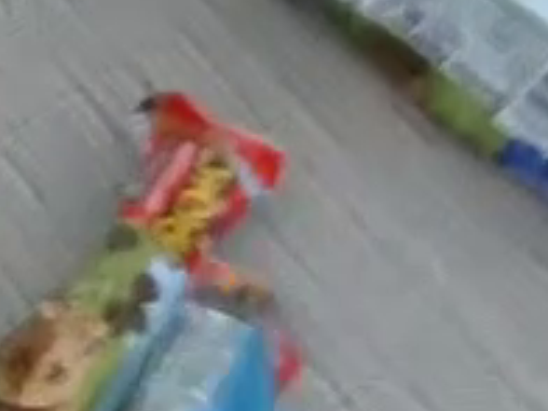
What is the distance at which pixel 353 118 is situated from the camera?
0.27 metres

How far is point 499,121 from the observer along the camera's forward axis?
26.3cm

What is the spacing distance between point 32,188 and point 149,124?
0.04 metres

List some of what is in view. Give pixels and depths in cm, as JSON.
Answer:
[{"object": "silver-blue bar", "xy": [493, 51], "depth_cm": 26.1}, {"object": "red bar", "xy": [93, 364], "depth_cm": 19.6}]

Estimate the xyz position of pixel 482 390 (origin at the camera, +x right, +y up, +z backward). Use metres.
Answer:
(0.052, -0.049, -0.251)

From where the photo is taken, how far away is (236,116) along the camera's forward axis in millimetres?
262

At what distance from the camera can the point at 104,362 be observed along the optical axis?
0.20m

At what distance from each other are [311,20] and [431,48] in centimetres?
3.8

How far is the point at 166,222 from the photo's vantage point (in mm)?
213

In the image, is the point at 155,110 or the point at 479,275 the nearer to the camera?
the point at 155,110

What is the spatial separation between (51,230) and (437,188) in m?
0.11

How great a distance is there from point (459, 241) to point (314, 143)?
48 mm

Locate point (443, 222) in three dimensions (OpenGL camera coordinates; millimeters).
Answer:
(44, -5, -267)

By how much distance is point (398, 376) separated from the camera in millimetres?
246

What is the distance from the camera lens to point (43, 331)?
19.3 centimetres

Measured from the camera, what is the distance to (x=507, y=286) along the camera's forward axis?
26.5 cm
